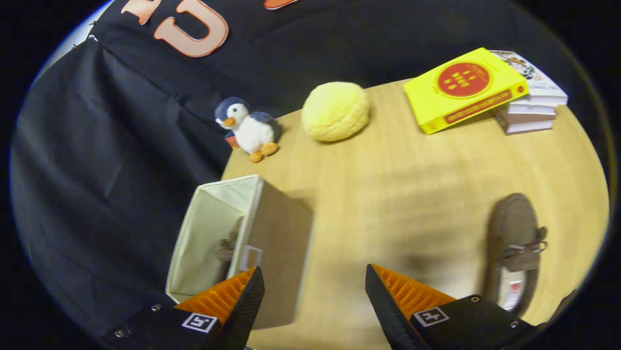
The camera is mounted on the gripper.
Tell me how far it is between the spot at x=201, y=207 and the spot at x=426, y=165.
(A) 988 millimeters
(B) 205 millimeters
(C) 450 millimeters
(D) 2166 millimeters
Answer: (C)
Can you tell if the spot at x=446, y=318 is more than 130 millimeters away from the camera?
(A) No
(B) Yes
Answer: (A)
What's the z-distance of the spot at x=379, y=282 from the camera?
(A) 54 millimeters
(B) 13 millimeters
(C) 27 millimeters
(D) 110 millimeters
Answer: (D)
closest to cam between the spot at x=365, y=71 and the spot at x=166, y=88?
(A) the spot at x=365, y=71
(B) the spot at x=166, y=88
Answer: (A)
How far is the spot at x=201, y=207 from me, looking through this camera?
(A) 625 millimeters
(B) 380 millimeters
(C) 1027 millimeters
(D) 1688 millimeters
Answer: (B)
Hey, which is nearer the camera, the spot at x=426, y=165 or the spot at x=149, y=154?
(A) the spot at x=426, y=165
(B) the spot at x=149, y=154
Answer: (A)
